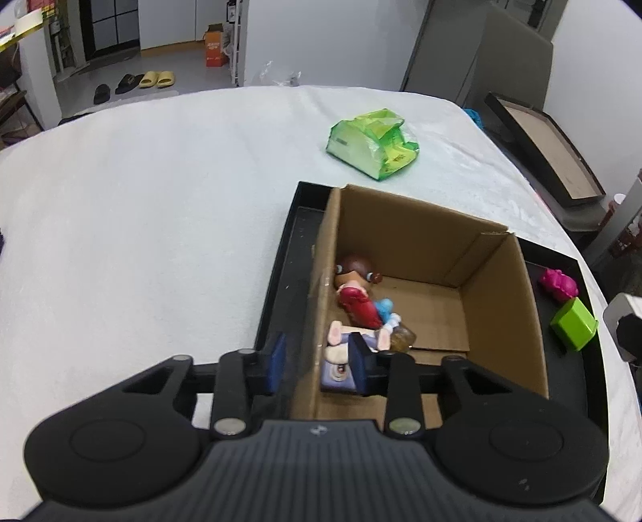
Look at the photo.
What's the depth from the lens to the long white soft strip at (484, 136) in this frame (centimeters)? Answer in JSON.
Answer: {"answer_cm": null}
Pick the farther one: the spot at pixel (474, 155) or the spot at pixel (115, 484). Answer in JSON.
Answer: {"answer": "spot at pixel (474, 155)"}
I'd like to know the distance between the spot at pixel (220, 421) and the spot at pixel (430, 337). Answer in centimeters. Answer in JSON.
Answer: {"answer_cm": 21.3}
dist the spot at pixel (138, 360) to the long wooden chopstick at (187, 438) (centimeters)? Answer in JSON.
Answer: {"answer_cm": null}
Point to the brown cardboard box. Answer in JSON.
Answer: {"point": [502, 288]}
